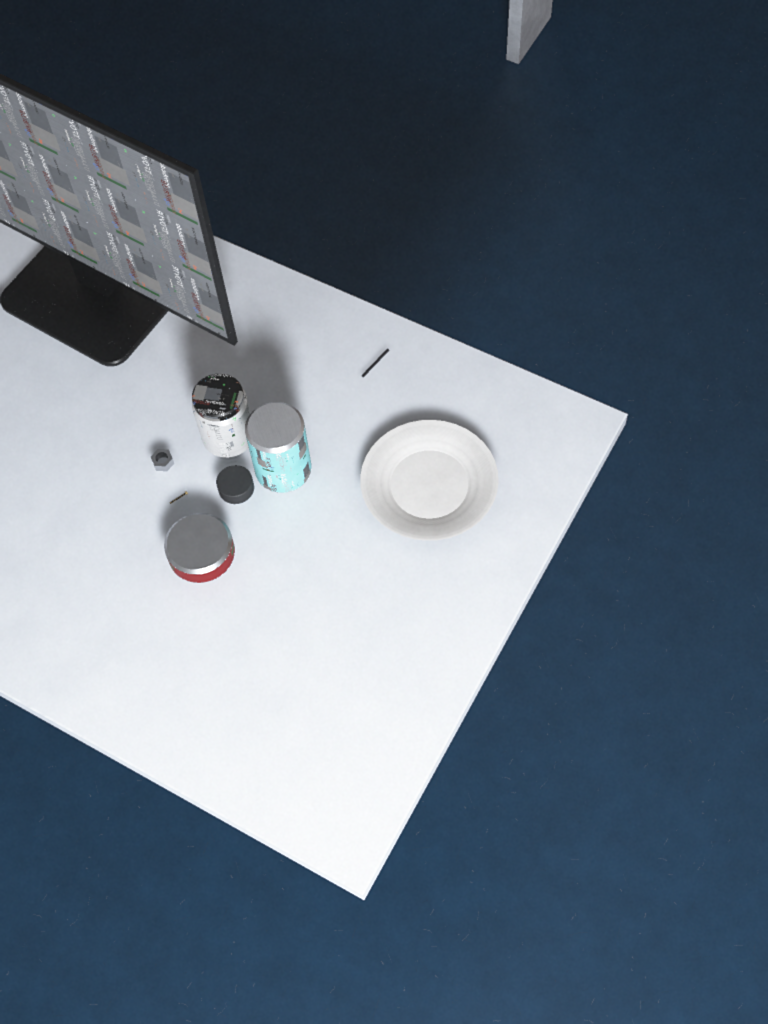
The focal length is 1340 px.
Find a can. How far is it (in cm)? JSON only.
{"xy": [278, 447], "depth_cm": 164.2}
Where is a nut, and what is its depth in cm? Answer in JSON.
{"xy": [159, 455], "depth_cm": 176.3}
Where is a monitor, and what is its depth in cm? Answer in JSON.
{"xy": [103, 231], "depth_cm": 170.0}
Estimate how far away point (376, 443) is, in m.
1.747
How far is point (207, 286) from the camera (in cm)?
165.8
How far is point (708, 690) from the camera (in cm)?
257.2
